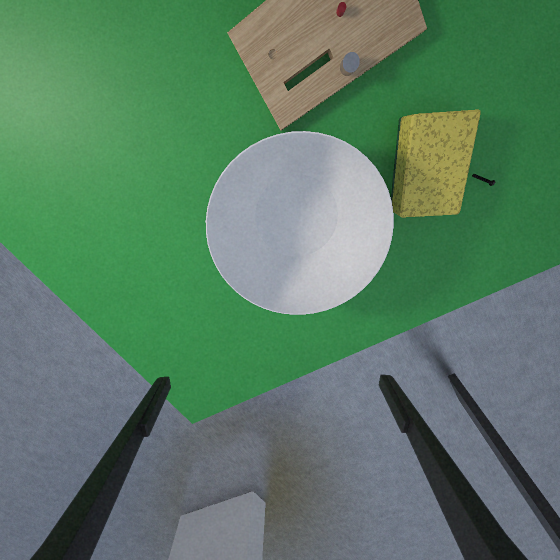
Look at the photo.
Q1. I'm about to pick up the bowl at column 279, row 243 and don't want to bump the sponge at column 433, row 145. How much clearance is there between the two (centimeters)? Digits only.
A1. 3.0

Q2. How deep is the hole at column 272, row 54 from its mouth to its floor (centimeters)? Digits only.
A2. 0.3

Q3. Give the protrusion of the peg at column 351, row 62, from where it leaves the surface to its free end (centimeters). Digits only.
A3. 1.7

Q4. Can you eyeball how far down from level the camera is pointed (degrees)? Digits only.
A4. 64

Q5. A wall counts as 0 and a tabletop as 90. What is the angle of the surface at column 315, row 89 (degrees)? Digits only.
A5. 90

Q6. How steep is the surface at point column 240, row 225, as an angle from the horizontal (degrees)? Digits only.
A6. 45

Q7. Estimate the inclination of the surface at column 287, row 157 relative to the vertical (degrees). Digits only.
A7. 43

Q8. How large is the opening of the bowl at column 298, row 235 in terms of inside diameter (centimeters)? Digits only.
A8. 19.5

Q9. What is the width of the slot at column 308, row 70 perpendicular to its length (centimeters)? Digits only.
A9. 0.9

